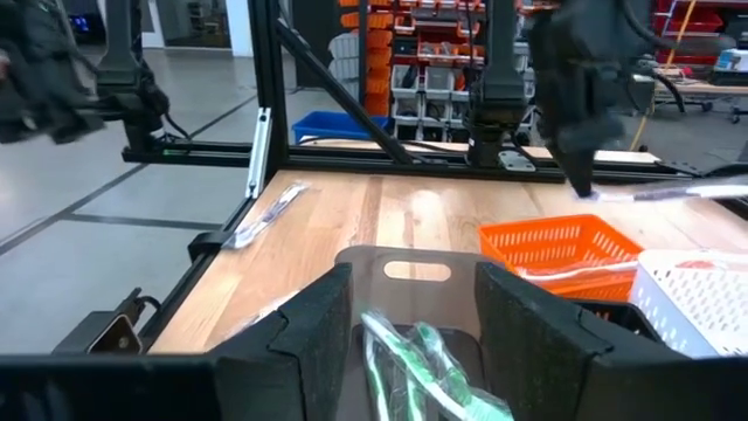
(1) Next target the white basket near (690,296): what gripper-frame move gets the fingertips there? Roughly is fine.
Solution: right: 27 centimeters / down: 13 centimeters / forward: 19 centimeters
